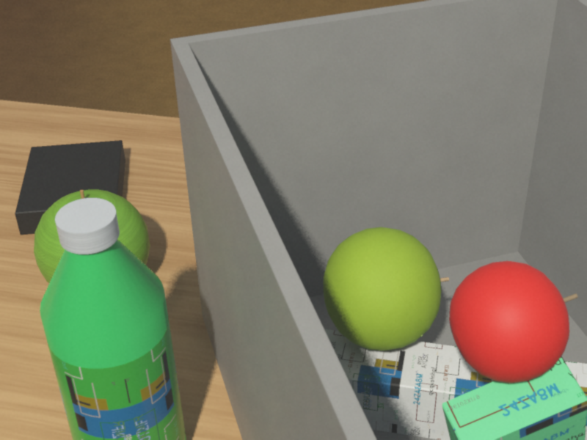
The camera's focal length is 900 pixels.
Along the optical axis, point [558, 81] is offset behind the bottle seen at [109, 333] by fourteen centimetres.
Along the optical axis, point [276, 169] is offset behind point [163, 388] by nine centimetres.
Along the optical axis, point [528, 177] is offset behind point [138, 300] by twenty centimetres.
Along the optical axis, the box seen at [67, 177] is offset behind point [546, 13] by nineteen centimetres.
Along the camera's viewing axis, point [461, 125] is sixty-two centimetres out.
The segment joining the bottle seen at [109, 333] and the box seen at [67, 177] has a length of thirty-four centimetres.
